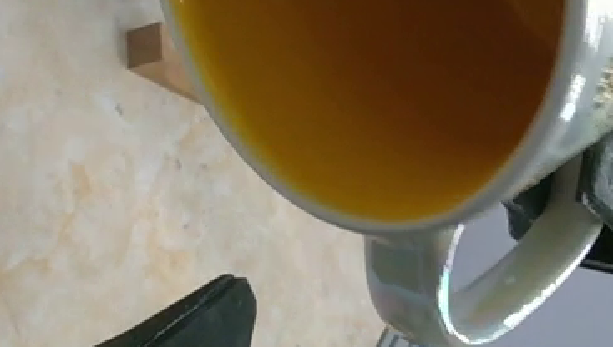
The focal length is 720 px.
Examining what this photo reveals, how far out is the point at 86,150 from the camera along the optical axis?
0.41 meters

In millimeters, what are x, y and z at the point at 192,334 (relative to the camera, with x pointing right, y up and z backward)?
(-17, -25, -116)

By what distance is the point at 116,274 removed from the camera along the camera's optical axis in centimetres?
40.9

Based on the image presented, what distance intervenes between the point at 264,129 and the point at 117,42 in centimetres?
33.9

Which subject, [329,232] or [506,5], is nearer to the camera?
[506,5]

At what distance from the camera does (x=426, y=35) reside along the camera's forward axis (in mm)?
168

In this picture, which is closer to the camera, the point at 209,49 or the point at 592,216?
the point at 209,49

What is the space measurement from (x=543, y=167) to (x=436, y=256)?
0.129 feet

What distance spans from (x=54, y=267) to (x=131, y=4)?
179 millimetres

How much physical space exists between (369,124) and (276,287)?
42.6cm

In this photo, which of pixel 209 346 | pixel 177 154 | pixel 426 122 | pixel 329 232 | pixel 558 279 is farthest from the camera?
pixel 329 232

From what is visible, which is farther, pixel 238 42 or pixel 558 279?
pixel 558 279

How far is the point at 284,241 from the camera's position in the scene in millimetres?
586

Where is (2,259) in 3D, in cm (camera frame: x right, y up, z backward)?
(-13.1, -3.9, -34.7)

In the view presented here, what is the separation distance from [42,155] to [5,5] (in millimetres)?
74

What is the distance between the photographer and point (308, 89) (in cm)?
14.5

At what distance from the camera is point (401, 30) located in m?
0.17

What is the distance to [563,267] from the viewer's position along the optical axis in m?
0.17

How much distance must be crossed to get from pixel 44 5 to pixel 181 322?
328 mm

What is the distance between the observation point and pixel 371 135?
14.4 cm

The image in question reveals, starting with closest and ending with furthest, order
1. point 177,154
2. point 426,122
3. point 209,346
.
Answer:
point 209,346
point 426,122
point 177,154

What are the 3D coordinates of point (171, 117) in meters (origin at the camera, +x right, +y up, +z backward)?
(-0.083, 0.035, -0.484)

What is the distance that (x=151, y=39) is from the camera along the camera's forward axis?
453 mm
